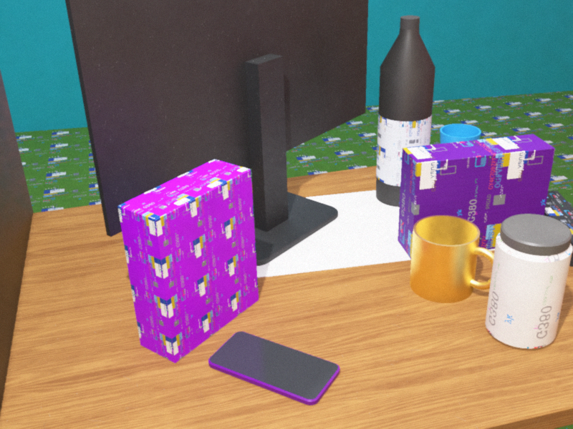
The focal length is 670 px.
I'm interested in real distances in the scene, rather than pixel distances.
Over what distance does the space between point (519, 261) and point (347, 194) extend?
0.48 m

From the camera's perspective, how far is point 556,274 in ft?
2.46

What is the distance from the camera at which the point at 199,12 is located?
86.1cm

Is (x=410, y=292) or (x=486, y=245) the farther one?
(x=486, y=245)

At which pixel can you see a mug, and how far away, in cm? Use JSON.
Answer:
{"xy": [445, 263], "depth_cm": 86.5}

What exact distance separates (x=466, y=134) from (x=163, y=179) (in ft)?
1.92

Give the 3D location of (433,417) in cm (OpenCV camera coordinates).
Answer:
(15.7, 21.7, 70.9)

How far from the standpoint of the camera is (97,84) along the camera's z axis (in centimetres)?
77.0

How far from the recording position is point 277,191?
3.460ft

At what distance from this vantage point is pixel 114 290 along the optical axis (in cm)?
94.5

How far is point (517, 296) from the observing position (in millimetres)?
770

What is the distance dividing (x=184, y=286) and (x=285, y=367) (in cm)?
15.1

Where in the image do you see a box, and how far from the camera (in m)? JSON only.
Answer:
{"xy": [474, 183], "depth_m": 0.952}

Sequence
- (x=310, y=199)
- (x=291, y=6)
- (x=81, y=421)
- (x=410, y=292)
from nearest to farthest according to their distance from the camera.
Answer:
(x=81, y=421), (x=410, y=292), (x=291, y=6), (x=310, y=199)

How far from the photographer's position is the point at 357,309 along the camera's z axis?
0.89 metres

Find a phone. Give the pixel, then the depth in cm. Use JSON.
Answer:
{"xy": [275, 367], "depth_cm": 77.6}

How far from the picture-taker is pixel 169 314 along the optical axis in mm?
768

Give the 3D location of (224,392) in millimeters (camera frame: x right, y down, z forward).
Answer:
(-70, 201, 754)

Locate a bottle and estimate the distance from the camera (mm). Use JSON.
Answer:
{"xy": [402, 106], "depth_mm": 1064}

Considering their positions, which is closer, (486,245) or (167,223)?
(167,223)

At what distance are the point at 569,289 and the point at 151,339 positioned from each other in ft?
1.85
